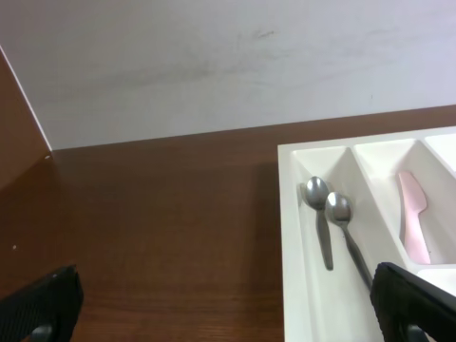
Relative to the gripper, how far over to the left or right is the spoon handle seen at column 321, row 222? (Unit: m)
Right by 0.106 meters.
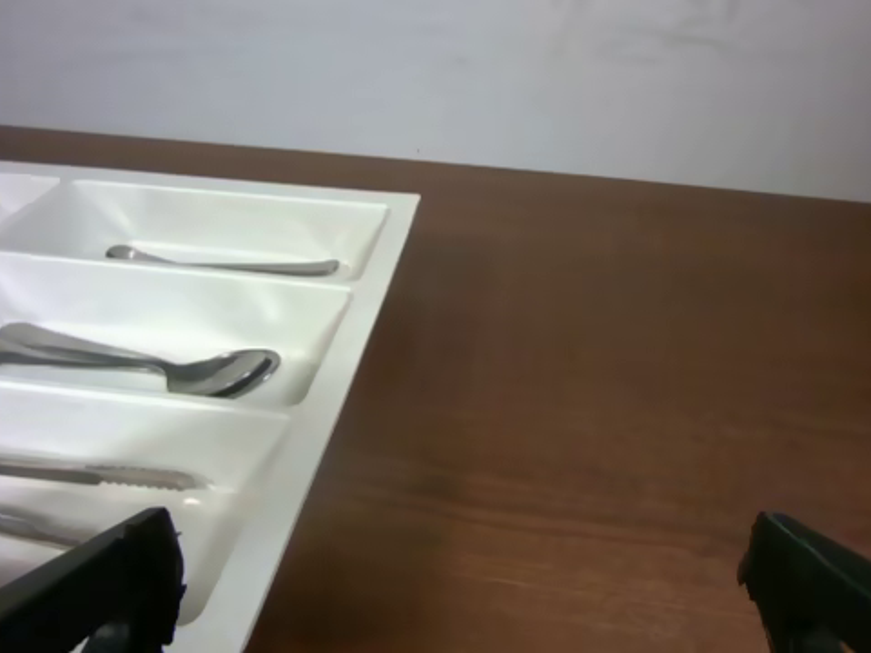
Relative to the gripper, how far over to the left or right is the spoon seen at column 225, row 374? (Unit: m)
Left by 0.129 meters.
